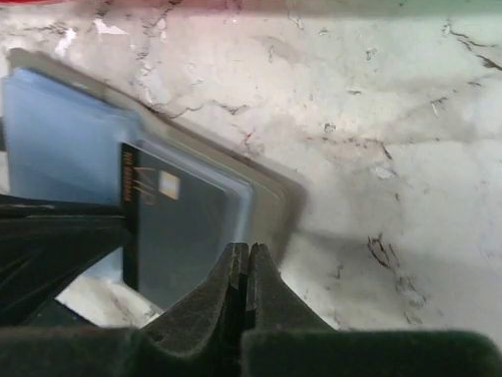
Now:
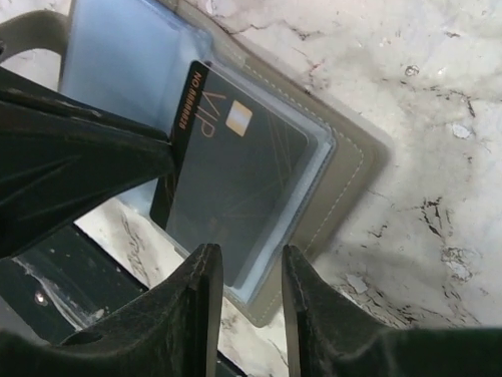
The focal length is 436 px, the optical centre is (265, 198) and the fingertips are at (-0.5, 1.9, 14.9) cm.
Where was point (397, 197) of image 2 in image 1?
[344, 239]
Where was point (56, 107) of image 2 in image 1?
[12, 211]
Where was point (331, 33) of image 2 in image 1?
[255, 105]
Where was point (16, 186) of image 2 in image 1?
out of view
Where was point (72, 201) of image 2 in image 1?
[46, 284]
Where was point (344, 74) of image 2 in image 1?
[274, 139]
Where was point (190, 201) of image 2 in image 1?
[152, 262]
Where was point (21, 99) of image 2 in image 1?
out of view
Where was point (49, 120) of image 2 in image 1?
[7, 226]
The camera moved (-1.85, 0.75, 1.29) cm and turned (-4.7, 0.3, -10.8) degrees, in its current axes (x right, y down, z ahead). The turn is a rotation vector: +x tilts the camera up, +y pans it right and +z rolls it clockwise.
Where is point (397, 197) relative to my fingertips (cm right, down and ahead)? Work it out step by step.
In image 1: (344, 239)
Lens distortion: small
Corrected for the turn = (344, 239) rotated by (4.7, -0.3, 10.8) degrees = (336, 217)
Disparity in x = 336 - 397 = -61 px
Pixels from centre = 336 - 265 = 71 px
Depth = (focal length * move right - pixels from centre * move ahead) / disparity = (436 * (-1.85) - 71 * 1.29) / (-61) = (-806.6 - 91.59) / (-61) = -898.19 / (-61) = 14.7 cm
Right of the camera = (x - centre x) * depth / focal length = (397 - 265) * 14.7 / 436 = 4.5 cm
Down from the camera = (y - centre y) * depth / focal length = (197 - 198) * 14.7 / 436 = 0.0 cm
From the fingertips = (right, down, depth) - fingertips = (4.5, 0.0, 14.7) - (-0.5, 1.9, 14.9) = (5.0, -1.9, -0.2) cm
Between the fingers? maybe
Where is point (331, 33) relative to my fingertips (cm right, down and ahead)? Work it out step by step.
In image 1: (255, 105)
Lens distortion: small
Corrected for the turn = (255, 105) rotated by (4.7, -0.3, 10.8) degrees = (274, 67)
Disparity in x = 274 - 331 = -57 px
Pixels from centre = 274 - 265 = 9 px
Depth = (focal length * move right - pixels from centre * move ahead) / disparity = (436 * (-1.85) - 9 * 1.29) / (-57) = (-806.6 - 11.61) / (-57) = -818.21 / (-57) = 14.4 cm
Right of the camera = (x - centre x) * depth / focal length = (331 - 265) * 14.4 / 436 = 2.2 cm
Down from the camera = (y - centre y) * depth / focal length = (33 - 198) * 14.4 / 436 = -5.4 cm
From the fingertips = (right, down, depth) - fingertips = (2.2, -5.4, 14.4) - (-0.5, 1.9, 14.9) = (2.7, -7.3, -0.5) cm
Between the fingers? no
